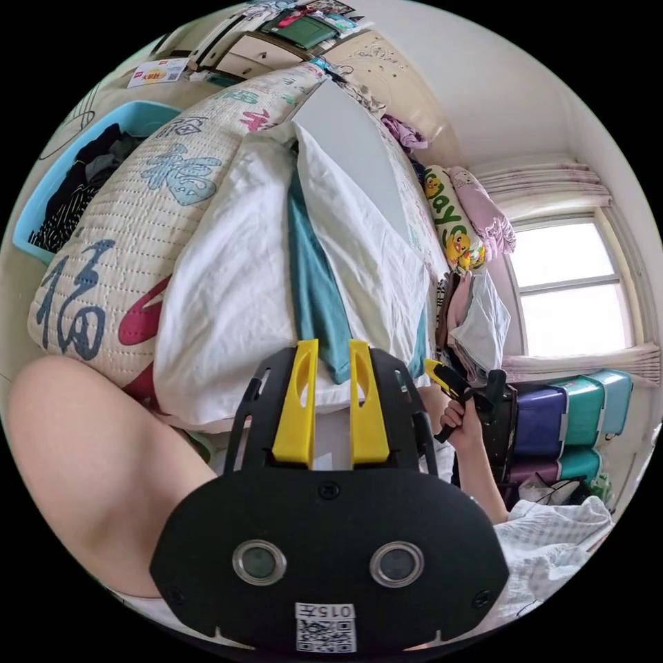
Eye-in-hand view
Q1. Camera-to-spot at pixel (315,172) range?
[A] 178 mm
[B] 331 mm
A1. A

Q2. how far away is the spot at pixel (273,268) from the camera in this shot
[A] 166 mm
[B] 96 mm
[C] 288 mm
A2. A

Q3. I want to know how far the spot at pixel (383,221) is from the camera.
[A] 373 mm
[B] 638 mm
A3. A

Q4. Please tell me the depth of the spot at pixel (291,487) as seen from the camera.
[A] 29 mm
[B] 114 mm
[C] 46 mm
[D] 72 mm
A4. C

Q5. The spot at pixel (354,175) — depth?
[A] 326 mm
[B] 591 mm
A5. A

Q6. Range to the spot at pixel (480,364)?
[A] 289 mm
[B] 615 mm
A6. B

